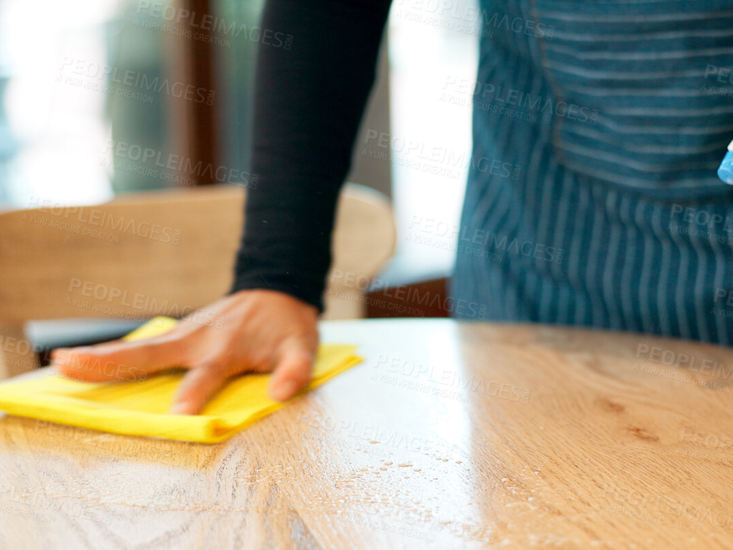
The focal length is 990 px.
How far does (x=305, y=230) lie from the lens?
0.84m

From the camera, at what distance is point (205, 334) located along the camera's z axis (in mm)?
780

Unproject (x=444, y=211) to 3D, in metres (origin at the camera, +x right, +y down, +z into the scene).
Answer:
(0.25, -0.20, 3.17)

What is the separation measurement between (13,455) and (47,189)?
6.22ft

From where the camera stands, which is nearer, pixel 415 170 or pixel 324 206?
pixel 324 206

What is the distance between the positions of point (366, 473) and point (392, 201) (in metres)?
2.41

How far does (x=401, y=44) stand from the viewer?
9.64 ft

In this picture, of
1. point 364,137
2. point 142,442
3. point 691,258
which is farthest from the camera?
point 364,137

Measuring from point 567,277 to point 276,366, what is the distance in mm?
295

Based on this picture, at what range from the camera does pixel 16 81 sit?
91.7 inches

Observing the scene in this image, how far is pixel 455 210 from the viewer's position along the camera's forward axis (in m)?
3.22

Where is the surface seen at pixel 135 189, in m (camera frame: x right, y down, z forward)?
(-0.57, -0.21, 2.53)

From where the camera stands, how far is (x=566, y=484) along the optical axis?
562mm

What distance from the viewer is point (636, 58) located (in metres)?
0.80

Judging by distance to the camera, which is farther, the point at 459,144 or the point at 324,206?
the point at 459,144

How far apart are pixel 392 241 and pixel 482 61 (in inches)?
15.4

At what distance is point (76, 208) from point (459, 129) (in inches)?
84.2

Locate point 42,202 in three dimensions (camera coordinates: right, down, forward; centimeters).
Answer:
(-76, -17, 245)

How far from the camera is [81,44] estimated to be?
2380 millimetres

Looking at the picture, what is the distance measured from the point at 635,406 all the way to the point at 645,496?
15 cm

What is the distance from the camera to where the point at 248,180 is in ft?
2.84

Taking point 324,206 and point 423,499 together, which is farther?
point 324,206

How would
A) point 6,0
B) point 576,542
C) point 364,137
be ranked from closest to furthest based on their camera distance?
point 576,542 → point 6,0 → point 364,137
